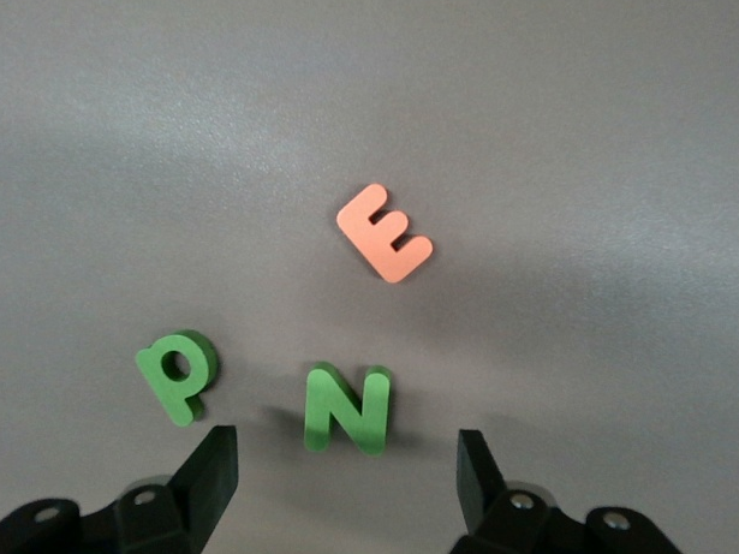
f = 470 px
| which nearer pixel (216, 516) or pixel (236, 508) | pixel (216, 516) |
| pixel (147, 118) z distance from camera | 16.6 cm |
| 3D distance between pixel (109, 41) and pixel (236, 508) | 17.9 cm |
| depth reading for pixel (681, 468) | 17.2 cm |
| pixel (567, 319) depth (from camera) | 16.8 cm |
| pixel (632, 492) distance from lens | 17.4 cm |
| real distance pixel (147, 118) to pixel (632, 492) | 22.7 cm |
